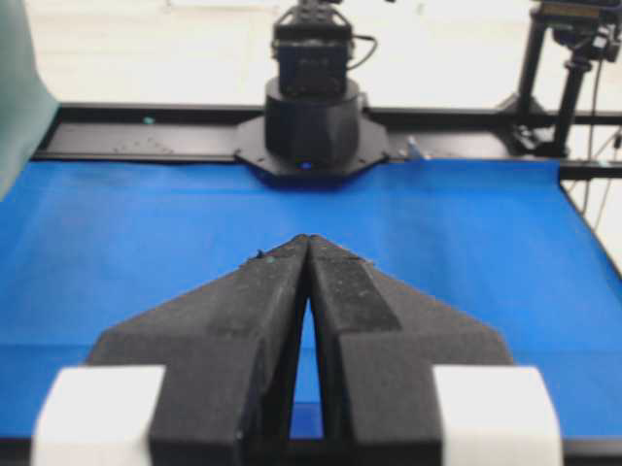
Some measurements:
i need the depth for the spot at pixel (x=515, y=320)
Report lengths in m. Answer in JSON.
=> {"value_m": 0.109}
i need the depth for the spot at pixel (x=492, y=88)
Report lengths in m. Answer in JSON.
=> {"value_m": 2.381}
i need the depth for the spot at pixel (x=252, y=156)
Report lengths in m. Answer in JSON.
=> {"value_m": 0.718}
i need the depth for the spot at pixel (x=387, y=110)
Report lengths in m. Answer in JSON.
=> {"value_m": 0.853}
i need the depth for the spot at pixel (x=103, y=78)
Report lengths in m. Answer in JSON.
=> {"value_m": 2.523}
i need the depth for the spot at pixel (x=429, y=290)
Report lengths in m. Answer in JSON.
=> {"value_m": 0.550}
